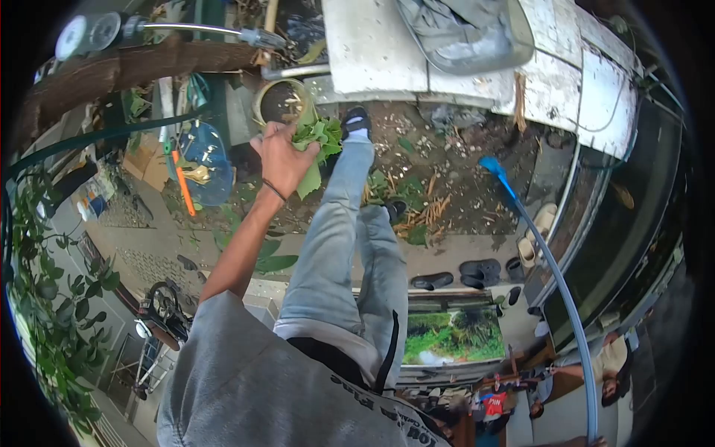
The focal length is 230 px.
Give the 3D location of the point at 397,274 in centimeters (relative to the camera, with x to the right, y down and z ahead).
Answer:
(14.1, 15.4, 69.2)

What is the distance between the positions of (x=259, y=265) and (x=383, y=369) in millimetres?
431

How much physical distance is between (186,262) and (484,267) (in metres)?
2.429

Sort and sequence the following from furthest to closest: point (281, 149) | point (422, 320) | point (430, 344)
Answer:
point (422, 320) → point (430, 344) → point (281, 149)

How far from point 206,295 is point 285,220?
3.422 feet

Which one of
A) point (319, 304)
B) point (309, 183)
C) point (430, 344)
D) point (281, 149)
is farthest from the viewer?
point (430, 344)

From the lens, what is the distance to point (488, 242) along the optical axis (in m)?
1.201

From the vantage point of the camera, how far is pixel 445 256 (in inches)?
51.15

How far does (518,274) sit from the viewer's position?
123.8cm

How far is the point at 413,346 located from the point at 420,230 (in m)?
0.675

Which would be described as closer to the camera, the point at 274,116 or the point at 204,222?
the point at 274,116

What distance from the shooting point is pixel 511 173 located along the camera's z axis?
932 millimetres

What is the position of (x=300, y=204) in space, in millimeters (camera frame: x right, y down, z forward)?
(-281, -115, 1232)

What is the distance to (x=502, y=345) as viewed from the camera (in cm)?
103.5

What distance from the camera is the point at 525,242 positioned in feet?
3.722

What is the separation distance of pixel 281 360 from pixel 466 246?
130.0 cm

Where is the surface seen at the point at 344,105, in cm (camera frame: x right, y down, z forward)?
(-3.1, -48.6, 84.2)

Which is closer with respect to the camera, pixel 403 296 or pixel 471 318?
pixel 403 296

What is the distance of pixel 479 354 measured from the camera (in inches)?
40.58

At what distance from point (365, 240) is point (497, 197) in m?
0.762

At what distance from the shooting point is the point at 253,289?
1.780 m

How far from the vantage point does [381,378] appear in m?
0.405

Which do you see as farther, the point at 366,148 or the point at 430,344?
the point at 430,344
